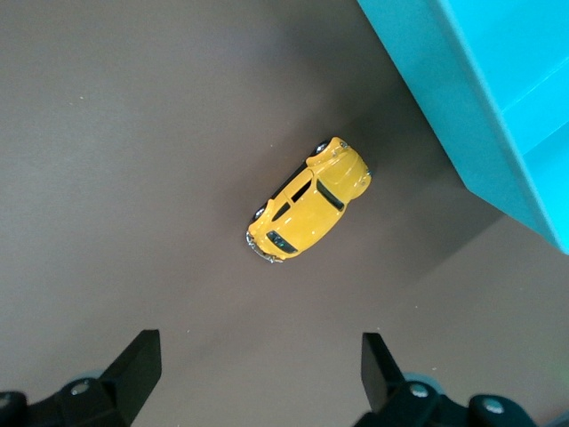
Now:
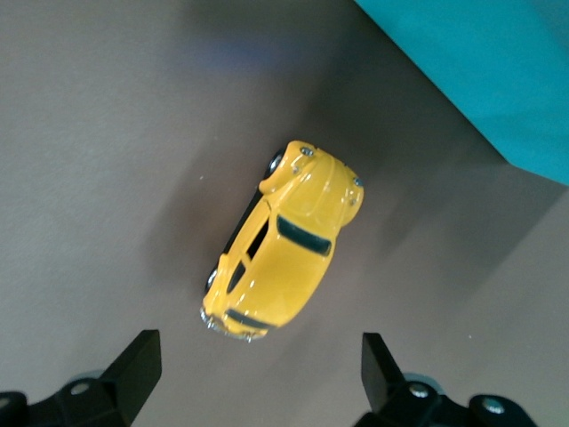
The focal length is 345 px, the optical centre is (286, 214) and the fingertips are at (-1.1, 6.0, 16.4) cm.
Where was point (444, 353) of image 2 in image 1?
[396, 316]
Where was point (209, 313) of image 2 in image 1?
[253, 234]
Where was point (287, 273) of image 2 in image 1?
[315, 216]
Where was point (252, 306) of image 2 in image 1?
[287, 232]
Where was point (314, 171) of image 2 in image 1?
[344, 159]
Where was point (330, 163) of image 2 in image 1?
[355, 156]
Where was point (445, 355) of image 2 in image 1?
[397, 317]
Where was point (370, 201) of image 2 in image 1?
[372, 189]
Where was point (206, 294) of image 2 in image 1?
[253, 223]
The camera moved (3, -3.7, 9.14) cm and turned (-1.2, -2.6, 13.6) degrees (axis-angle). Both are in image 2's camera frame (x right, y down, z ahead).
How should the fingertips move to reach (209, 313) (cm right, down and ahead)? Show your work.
Match in image 1: (253, 234)
Lens distortion: small
Corrected for the turn = (253, 234) rotated by (1.2, 2.6, -13.6) degrees = (273, 232)
Parallax in y = 232 - 313 = -81 px
Pixels from centre = 232 - 214 = 18 px
Depth = (focal length * move down - pixels from centre * move ahead) / parallax = (345 * (-3.7) - 18 * 9.14) / (-81) = (-1276.5 - 164.52) / (-81) = -1441.02 / (-81) = 17.8 cm
Right of the camera = (x - centre x) * depth / focal length = (209 - 286) * 17.8 / 345 = -4.0 cm
Down from the camera = (y - centre y) * depth / focal length = (313 - 214) * 17.8 / 345 = 5.1 cm
Offset = (right, down, depth) - fingertips = (-4.0, 5.1, 17.8) - (-1.1, 6.0, 16.4) = (-2.9, -0.9, 1.4) cm
Between the fingers? no
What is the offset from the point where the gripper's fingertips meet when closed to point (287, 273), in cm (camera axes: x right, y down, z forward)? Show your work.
Match in image 1: (315, 216)
Lens distortion: small
Corrected for the turn = (315, 216) rotated by (1.2, 2.6, -13.6) degrees = (330, 200)
Parallax in y = 200 - 273 = -73 px
Pixels from centre = 200 - 214 = -14 px
Depth = (focal length * move down - pixels from centre * move ahead) / parallax = (345 * (-3.7) - (-14) * 9.14) / (-73) = (-1276.5 - (-127.96)) / (-73) = -1148.54 / (-73) = 15.7 cm
Right of the camera = (x - centre x) * depth / focal length = (287 - 286) * 15.7 / 345 = 0.0 cm
Down from the camera = (y - centre y) * depth / focal length = (273 - 214) * 15.7 / 345 = 2.7 cm
Offset = (right, down, depth) - fingertips = (0.0, 2.7, 15.7) - (-1.1, 6.0, 16.4) = (1.1, -3.3, -0.7) cm
Between the fingers? no
